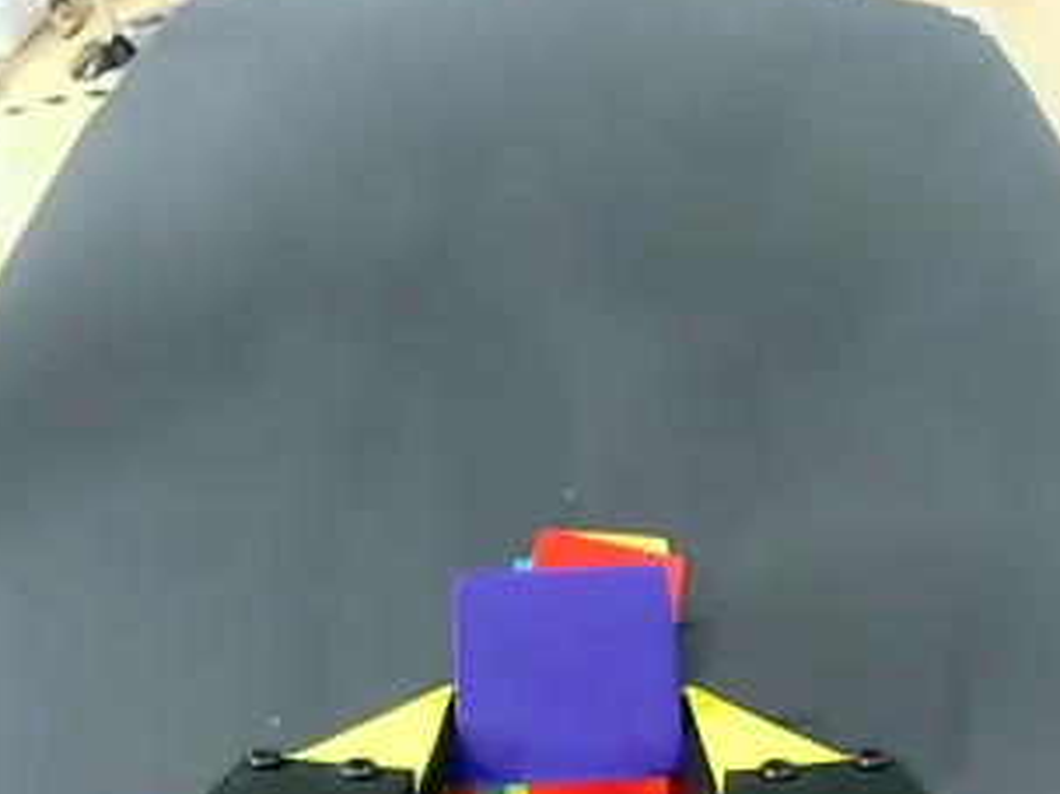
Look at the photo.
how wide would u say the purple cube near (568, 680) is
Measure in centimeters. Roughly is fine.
About 3 centimeters
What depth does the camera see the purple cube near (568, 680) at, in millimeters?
About 91 millimeters
